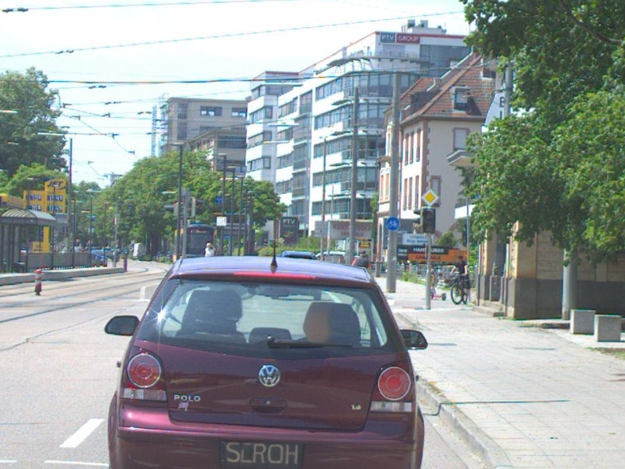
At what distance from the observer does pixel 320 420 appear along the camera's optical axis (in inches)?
431

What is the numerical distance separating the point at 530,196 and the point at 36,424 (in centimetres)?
3266

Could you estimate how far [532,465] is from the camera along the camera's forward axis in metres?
16.5

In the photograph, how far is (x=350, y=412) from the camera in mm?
10945

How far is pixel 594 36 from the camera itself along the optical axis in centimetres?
2757

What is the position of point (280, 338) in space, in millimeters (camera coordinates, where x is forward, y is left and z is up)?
(11410, 157, -519)

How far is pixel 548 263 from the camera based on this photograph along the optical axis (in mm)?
57413

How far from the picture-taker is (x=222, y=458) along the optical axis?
10.8 metres

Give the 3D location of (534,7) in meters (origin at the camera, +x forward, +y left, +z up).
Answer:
(27.91, -2.71, 2.75)

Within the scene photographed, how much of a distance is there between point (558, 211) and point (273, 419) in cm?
4076

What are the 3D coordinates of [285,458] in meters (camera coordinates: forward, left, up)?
(10.96, 0.13, -1.07)

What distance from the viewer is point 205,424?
11.0 metres

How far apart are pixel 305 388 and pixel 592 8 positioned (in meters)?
18.6

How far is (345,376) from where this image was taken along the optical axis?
432 inches

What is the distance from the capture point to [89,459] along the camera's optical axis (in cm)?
1574
